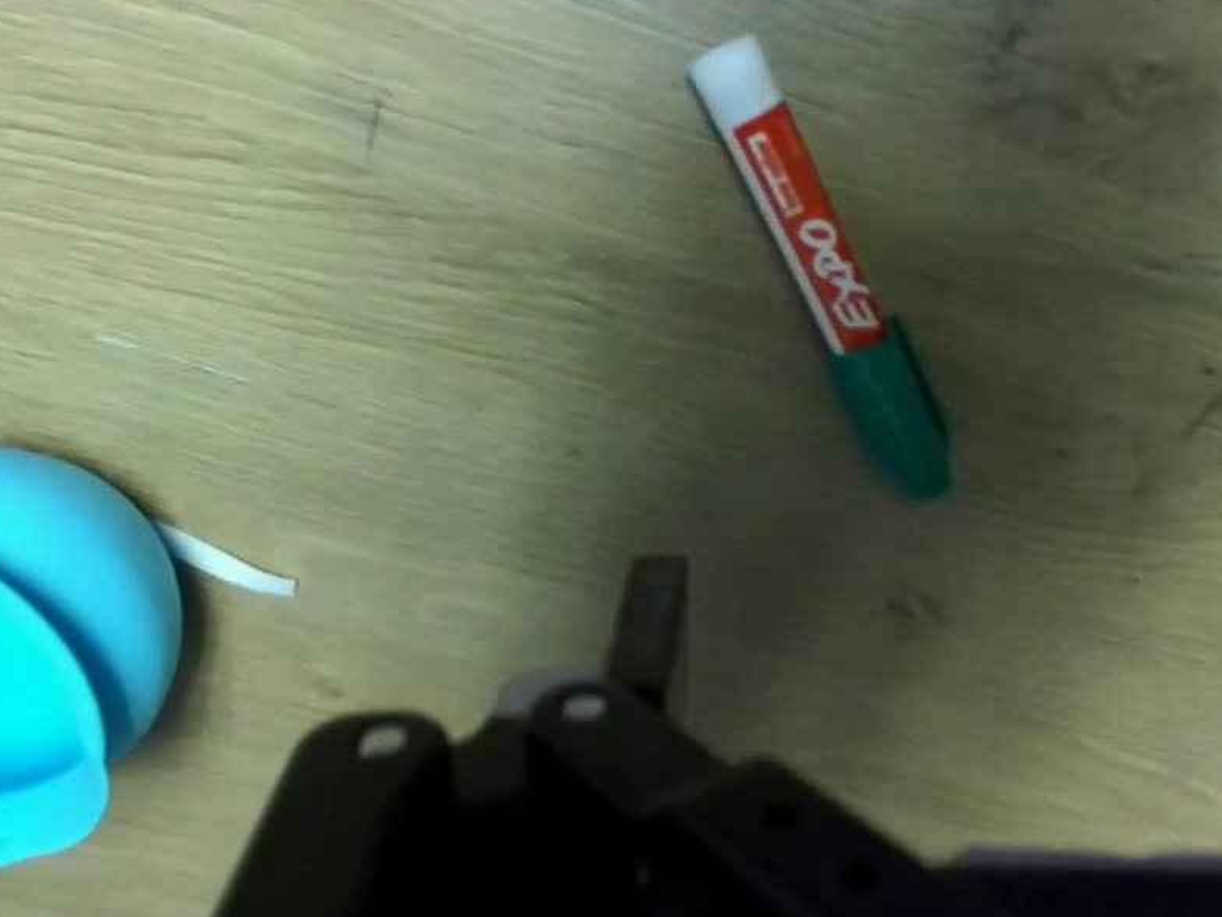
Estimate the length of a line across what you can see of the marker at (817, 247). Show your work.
True size ≈ 13.4 cm
Endpoints: (723, 45), (935, 497)
Apparent size = √((935 - 723)² + (497 - 45)²) = 499 px
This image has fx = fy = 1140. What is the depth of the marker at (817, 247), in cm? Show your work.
Depth = focal length × true size / apparent size = 1140 × 13.4 / 499 = 30.6 cm
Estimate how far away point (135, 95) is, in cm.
28.9
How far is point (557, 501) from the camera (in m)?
0.338
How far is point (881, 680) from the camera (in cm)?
36.5
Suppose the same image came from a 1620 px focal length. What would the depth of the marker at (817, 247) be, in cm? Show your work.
Depth = focal length × true size / apparent size = 1620 × 13.4 / 499 = 43.5 cm
